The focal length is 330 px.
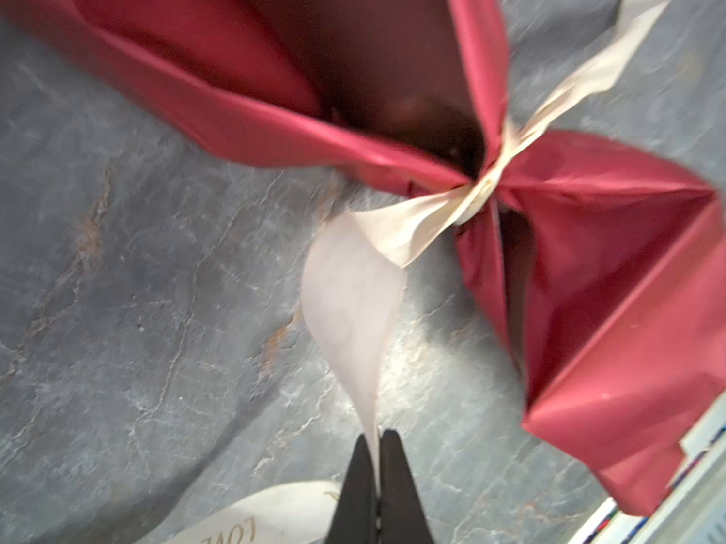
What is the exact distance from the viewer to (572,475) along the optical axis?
0.233 m

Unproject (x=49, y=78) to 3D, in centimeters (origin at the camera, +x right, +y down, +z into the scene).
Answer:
(-14.1, -8.2, 15.0)

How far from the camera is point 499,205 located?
0.152 metres

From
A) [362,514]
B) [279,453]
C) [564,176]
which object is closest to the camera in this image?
[362,514]

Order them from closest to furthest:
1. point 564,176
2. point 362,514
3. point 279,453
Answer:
point 362,514 < point 564,176 < point 279,453

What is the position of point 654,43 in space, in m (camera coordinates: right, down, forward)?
(0.187, -0.137, 0.201)

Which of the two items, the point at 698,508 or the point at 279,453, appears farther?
the point at 698,508

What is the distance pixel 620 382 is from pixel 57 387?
10.68 inches

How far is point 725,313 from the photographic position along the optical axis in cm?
15.9

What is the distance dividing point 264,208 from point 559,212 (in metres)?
0.146

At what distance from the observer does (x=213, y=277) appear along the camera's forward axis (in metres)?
0.173

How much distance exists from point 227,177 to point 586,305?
7.24 inches

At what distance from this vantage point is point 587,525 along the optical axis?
24.4 centimetres

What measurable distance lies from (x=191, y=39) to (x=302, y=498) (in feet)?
0.706

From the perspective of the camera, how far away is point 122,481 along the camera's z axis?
179mm

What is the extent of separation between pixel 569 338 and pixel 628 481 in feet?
0.241

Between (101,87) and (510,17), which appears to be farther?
(510,17)

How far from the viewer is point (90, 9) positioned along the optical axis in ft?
0.272

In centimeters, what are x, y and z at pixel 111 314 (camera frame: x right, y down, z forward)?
(-12.5, 2.0, 16.7)

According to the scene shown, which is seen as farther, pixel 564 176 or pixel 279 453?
pixel 279 453

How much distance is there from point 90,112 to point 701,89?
1.189 feet

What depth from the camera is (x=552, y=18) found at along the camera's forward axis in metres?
0.187

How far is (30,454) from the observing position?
0.556 feet
